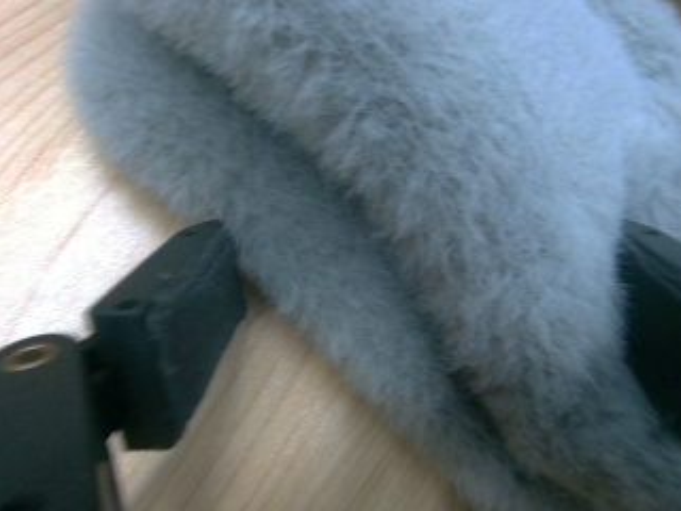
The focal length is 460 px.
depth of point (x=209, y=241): 9 cm
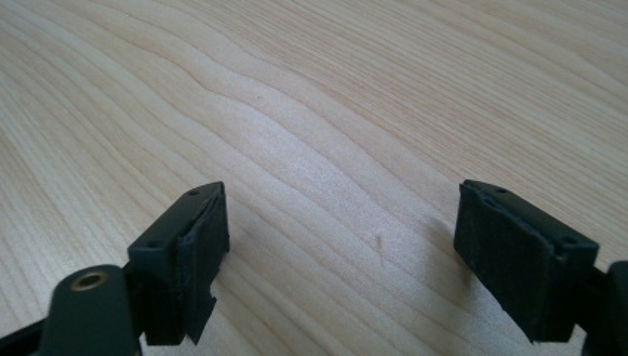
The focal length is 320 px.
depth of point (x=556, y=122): 13 cm
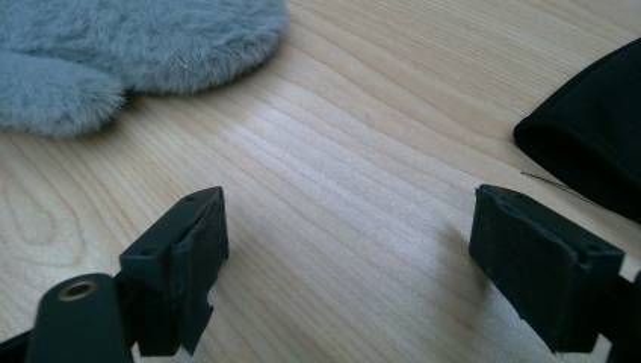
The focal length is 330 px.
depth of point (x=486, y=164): 12 cm
